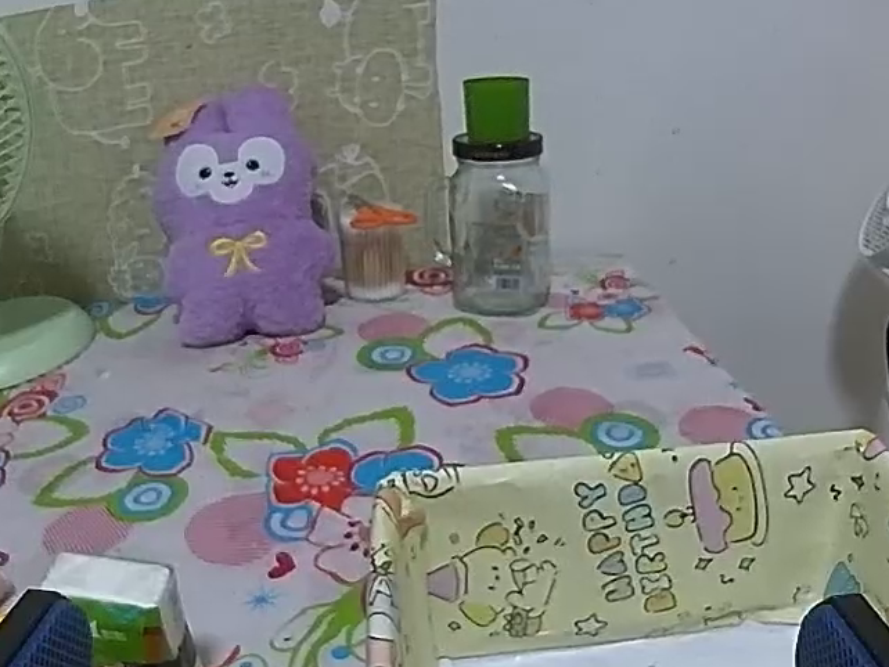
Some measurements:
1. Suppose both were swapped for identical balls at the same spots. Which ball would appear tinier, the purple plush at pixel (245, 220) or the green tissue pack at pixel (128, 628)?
The purple plush
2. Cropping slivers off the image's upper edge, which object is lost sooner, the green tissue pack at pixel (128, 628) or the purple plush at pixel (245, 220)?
The purple plush
